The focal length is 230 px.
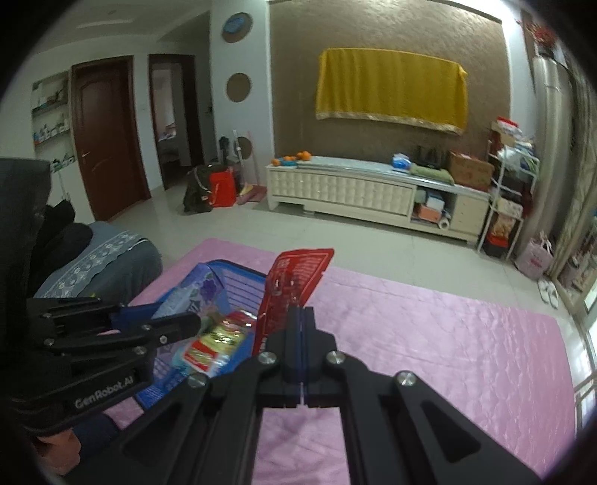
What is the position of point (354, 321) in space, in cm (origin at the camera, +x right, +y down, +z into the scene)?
(11.0, 13.6, 43.3)

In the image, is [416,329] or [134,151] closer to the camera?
[416,329]

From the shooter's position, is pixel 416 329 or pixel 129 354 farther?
pixel 416 329

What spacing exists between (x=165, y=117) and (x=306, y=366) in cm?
457.0

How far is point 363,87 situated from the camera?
131.4 centimetres

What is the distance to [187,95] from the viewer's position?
8.719ft

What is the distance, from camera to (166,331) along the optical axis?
11.9 cm

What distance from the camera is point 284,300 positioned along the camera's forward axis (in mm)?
152

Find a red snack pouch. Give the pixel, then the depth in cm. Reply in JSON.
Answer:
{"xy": [295, 284], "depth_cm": 15.6}

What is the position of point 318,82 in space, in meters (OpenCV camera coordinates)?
(0.148, -1.311, 1.380)

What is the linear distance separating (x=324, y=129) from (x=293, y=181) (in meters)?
0.55

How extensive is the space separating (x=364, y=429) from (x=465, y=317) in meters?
0.52

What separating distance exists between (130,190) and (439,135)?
3.34 metres

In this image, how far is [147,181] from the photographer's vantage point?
7.761 feet

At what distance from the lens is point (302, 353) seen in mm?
90

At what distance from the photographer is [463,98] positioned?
40.03 inches

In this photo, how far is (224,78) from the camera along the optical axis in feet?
5.39

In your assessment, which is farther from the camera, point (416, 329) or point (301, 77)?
point (301, 77)
